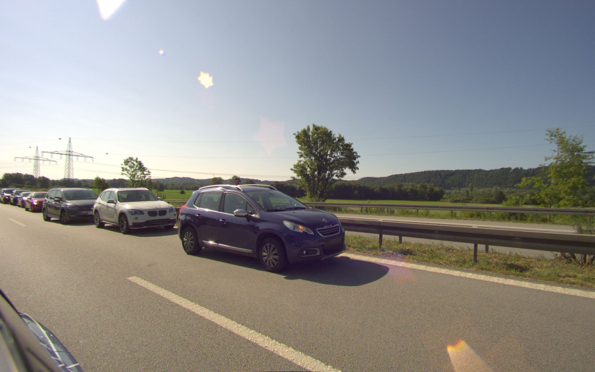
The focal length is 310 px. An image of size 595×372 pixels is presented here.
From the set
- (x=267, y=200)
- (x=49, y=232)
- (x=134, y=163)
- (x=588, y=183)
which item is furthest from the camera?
(x=134, y=163)

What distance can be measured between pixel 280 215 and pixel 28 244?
7867 mm

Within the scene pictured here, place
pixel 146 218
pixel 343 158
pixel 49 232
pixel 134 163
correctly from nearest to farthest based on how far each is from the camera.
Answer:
pixel 146 218 → pixel 49 232 → pixel 343 158 → pixel 134 163

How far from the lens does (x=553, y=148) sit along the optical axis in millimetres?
18555

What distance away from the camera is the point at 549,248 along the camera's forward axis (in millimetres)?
4999

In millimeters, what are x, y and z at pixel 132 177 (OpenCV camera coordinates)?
(-32857, -1420, 63449)

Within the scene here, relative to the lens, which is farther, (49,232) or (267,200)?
(49,232)

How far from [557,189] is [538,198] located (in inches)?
48.6

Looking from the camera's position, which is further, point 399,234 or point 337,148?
point 337,148

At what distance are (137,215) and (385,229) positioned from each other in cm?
799

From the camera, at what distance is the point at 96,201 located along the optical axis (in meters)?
12.5

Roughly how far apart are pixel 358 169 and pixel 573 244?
25.0 m

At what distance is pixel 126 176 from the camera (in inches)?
2505

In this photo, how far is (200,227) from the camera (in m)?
6.63

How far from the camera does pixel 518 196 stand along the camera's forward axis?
1860cm

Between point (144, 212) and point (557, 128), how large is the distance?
75.3 feet

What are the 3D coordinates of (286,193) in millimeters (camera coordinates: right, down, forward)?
(-149, 200, 7120)

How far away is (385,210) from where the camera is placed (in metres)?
24.6

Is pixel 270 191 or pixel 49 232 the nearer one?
pixel 270 191

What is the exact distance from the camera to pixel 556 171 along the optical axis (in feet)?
59.8

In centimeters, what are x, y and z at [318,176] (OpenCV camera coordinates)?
(246, -81, 3025)

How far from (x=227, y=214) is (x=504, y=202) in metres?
19.0

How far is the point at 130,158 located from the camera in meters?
64.7
